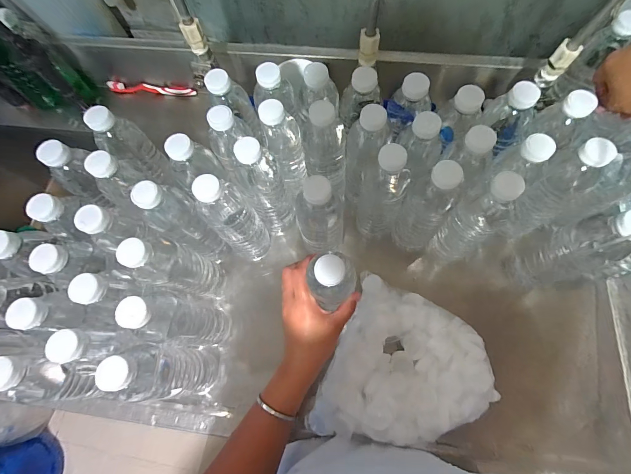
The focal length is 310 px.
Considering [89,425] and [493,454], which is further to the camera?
[89,425]

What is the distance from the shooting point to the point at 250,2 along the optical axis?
561 mm

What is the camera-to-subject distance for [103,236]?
1.185 ft

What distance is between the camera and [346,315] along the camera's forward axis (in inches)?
15.31

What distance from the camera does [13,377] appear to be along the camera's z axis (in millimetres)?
307

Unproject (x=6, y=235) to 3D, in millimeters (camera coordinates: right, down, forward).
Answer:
(-341, -1, 353)

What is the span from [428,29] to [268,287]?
20.99 inches

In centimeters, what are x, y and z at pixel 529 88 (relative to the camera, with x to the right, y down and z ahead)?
(25.1, -17.3, 36.2)

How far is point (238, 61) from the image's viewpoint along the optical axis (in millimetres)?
577

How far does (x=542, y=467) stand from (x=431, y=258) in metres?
0.308

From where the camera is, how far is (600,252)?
35.5 centimetres

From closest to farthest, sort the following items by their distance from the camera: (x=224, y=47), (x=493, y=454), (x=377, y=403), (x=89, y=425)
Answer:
(x=377, y=403)
(x=493, y=454)
(x=224, y=47)
(x=89, y=425)

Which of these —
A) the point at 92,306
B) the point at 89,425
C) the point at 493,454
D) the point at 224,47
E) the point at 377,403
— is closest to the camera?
the point at 92,306

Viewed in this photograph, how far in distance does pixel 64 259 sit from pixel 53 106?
522mm

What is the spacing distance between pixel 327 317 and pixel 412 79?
307mm

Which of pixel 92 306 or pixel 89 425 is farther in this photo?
pixel 89 425

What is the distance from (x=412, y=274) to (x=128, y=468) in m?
1.761

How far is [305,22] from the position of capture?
582 mm

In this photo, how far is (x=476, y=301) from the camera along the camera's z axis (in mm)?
488

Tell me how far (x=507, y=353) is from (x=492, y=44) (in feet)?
1.751

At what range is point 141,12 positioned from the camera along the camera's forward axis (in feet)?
2.175

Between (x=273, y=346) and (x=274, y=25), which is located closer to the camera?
(x=273, y=346)

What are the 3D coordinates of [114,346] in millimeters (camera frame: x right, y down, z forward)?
(-229, 125, 363)
